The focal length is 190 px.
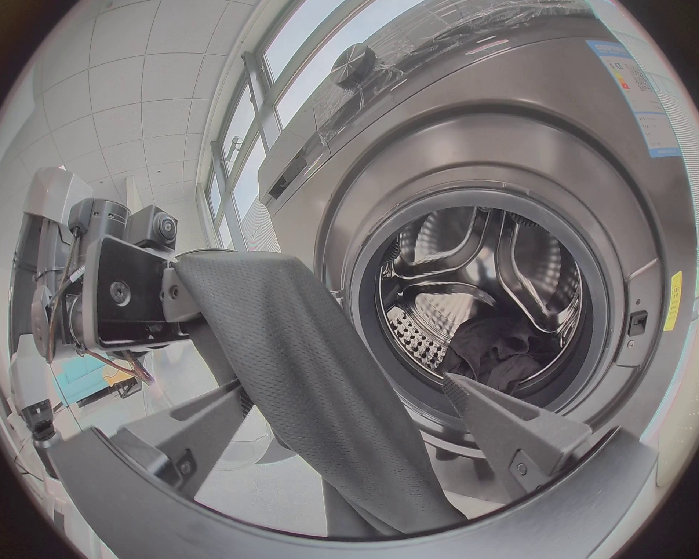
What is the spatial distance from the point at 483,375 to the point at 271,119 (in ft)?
6.20

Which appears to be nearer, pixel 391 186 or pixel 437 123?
pixel 437 123

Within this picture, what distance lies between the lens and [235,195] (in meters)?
2.16

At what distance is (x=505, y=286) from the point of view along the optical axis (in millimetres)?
347

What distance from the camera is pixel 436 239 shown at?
1.473 feet

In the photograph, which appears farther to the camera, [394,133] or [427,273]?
[427,273]

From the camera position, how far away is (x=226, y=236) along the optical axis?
2717 mm

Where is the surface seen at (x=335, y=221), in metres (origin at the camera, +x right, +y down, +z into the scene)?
(-0.019, -0.081, 0.261)

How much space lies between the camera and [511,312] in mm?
353

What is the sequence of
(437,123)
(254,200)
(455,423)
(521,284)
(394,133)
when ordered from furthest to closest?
(254,200) > (521,284) > (455,423) > (394,133) > (437,123)

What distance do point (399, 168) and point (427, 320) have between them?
0.46 meters

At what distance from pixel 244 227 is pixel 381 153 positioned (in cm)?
247.5

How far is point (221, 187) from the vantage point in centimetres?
218.7

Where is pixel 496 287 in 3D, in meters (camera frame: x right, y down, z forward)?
(0.332, 0.017, 0.365)

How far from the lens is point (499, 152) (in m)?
0.11

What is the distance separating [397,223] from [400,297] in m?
0.40

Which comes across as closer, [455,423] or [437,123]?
[437,123]

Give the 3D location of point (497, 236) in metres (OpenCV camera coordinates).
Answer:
(0.314, -0.091, 0.336)

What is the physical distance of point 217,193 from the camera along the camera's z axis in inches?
98.13

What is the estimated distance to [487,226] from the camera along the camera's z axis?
0.34 metres

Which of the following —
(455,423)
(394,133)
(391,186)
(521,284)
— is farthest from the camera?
(521,284)

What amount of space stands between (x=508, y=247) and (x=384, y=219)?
0.32m

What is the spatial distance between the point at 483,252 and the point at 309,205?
14.60 inches
